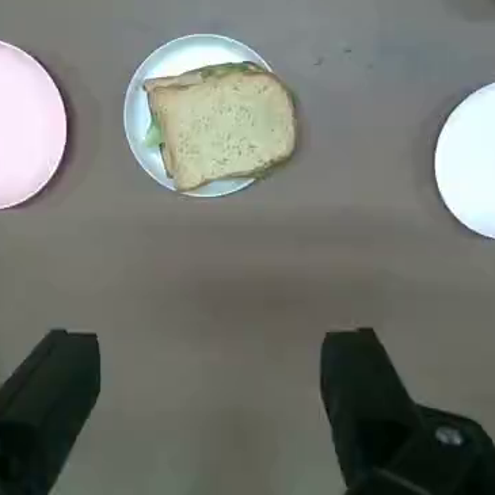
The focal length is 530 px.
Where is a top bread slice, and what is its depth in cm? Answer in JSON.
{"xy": [225, 121], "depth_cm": 55.5}
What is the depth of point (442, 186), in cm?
59.7
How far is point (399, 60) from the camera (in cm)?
60.1
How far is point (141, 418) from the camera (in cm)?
66.7
